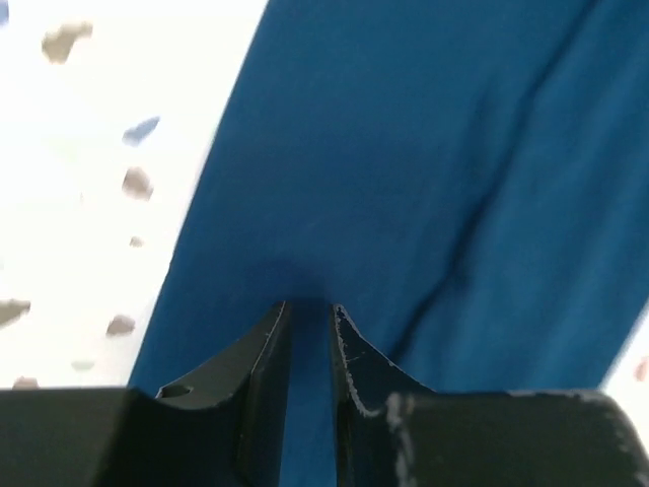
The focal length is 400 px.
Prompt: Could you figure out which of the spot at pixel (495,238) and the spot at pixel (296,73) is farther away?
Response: spot at pixel (495,238)

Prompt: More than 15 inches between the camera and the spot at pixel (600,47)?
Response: No.

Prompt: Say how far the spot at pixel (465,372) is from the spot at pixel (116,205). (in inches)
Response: 6.6

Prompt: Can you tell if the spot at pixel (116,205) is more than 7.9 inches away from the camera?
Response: No.

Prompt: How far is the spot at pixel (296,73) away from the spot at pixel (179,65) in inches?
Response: 1.6

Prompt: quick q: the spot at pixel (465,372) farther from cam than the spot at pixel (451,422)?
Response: Yes.

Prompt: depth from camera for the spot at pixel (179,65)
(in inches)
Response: 5.2

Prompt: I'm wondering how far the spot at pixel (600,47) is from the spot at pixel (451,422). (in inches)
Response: 7.6

